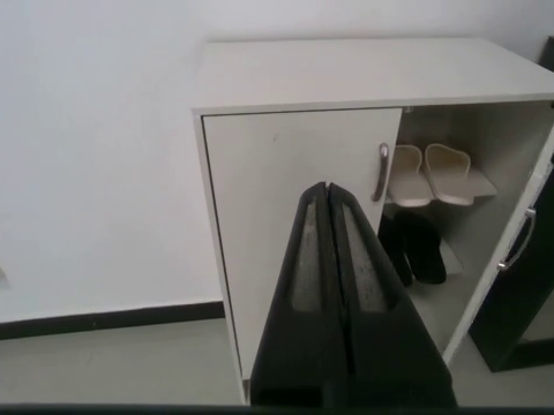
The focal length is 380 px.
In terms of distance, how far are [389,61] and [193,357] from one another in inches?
33.16

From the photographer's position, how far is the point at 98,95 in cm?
66.9

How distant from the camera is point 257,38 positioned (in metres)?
0.635

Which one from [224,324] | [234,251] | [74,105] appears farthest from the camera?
[224,324]

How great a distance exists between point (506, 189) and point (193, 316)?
82.4 centimetres

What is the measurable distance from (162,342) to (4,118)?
642 mm

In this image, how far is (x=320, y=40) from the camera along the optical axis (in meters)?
0.631

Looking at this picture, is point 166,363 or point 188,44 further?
point 166,363

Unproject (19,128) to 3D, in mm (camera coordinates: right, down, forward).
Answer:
(-459, -141, 692)

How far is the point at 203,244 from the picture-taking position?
0.904 metres

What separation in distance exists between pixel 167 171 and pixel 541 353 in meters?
1.010

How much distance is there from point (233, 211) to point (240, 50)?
0.878 feet

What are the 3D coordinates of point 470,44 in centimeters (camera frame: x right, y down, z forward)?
(33.2, -28.1, 63.0)

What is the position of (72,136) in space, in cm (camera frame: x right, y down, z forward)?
(-37.5, -13.0, 71.0)

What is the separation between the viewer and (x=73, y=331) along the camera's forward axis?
103.2 cm

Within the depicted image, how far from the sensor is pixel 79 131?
2.317 ft

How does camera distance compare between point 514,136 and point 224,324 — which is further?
point 224,324

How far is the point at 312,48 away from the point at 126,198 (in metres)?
0.486

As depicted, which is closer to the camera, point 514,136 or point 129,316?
point 514,136

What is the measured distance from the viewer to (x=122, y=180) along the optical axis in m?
0.776

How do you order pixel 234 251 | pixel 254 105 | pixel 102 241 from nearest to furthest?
pixel 254 105, pixel 234 251, pixel 102 241

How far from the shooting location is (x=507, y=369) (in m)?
0.936

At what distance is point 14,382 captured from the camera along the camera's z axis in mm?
955
